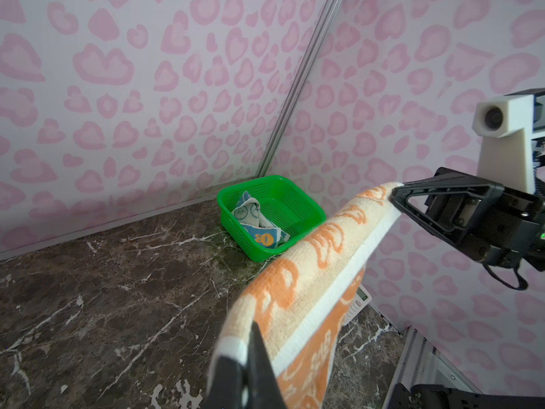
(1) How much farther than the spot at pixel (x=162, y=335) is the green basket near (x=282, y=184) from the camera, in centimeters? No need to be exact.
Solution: My estimate is 48 cm.
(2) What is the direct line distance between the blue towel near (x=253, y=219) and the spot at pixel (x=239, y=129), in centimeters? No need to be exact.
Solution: They're about 29 cm apart.
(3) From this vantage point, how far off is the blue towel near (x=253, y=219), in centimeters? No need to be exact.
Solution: Its depth is about 73 cm.
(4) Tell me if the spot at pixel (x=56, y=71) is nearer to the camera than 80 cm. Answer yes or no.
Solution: Yes.
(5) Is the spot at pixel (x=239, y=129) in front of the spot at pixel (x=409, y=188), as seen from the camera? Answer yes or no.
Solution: No.
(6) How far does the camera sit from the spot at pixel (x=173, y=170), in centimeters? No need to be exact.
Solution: The camera is 66 cm from the spot at pixel (x=173, y=170).
